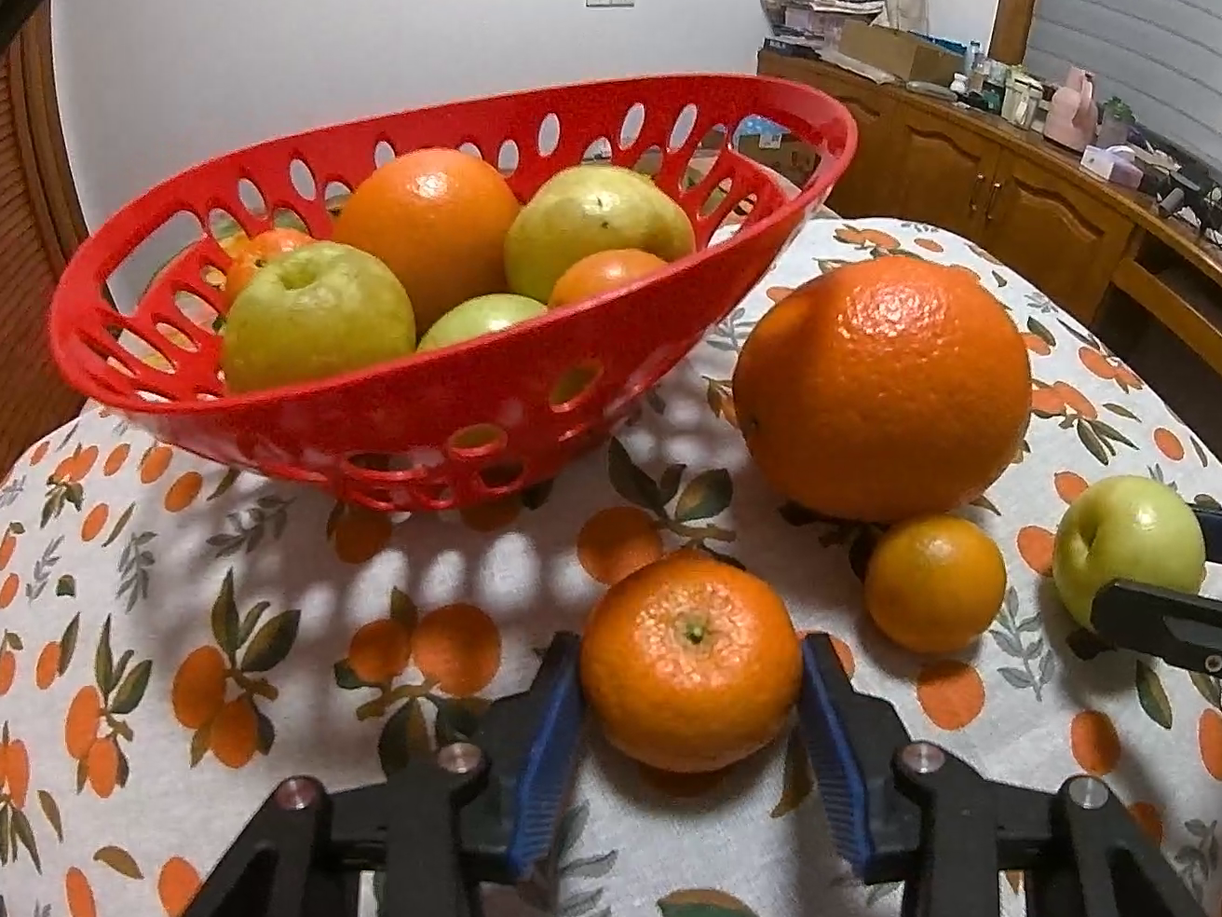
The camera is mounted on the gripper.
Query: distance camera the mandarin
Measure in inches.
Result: 3.9
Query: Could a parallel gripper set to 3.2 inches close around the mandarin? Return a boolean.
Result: True
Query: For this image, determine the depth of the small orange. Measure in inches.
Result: 4.9
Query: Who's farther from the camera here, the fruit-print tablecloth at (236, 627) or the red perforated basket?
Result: fruit-print tablecloth
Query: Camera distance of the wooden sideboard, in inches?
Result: 40.2
